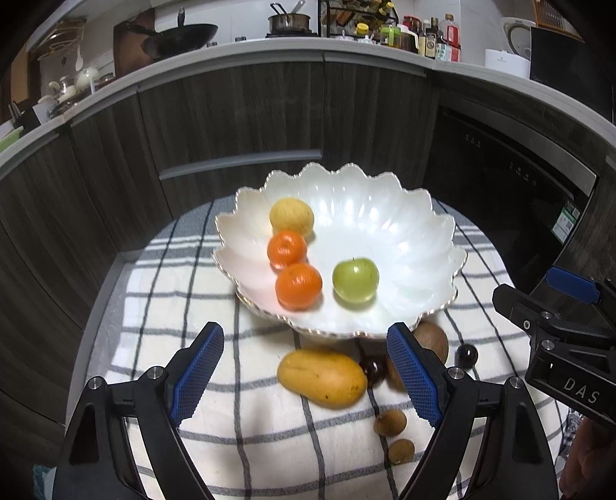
the dark cherry near column 373, row 365/the white scalloped bowl near column 364, row 215 closer to camera = the dark cherry
estimated width of the green apple near column 356, row 276 = 5cm
